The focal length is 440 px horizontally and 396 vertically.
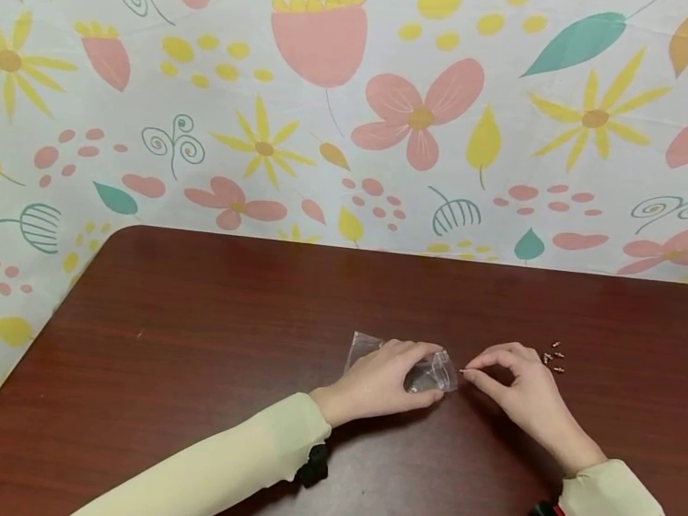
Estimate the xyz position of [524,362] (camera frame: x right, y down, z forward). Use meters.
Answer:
(0.198, 0.127, 0.464)

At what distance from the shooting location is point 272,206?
65.5 centimetres

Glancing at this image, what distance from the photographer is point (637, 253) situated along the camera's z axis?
612mm

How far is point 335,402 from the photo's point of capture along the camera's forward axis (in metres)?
0.448

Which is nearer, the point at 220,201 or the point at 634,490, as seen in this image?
the point at 634,490

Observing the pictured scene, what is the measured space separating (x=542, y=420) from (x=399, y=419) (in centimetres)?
16.9

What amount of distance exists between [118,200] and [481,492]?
0.684 meters

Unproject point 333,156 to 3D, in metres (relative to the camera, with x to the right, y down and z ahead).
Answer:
(-0.012, -0.137, 0.543)

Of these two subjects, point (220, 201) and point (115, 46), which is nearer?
point (115, 46)

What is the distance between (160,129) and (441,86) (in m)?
0.361

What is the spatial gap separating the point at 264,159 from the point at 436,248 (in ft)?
0.980

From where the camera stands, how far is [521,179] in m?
0.530

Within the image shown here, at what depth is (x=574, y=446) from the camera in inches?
15.90

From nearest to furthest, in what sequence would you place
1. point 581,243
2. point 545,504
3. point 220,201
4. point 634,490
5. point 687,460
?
point 634,490, point 545,504, point 687,460, point 581,243, point 220,201

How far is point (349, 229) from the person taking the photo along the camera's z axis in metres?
0.675

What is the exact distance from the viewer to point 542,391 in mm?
439

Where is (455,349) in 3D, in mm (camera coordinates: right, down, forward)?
(151, 137, 578)

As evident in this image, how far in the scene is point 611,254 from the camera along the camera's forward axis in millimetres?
619

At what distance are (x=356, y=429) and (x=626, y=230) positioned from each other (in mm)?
450

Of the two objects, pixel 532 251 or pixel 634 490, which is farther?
pixel 532 251

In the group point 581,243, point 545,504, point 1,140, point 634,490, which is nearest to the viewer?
point 634,490

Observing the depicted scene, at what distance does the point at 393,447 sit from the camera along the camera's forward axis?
0.498 metres

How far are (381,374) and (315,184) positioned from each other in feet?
0.941
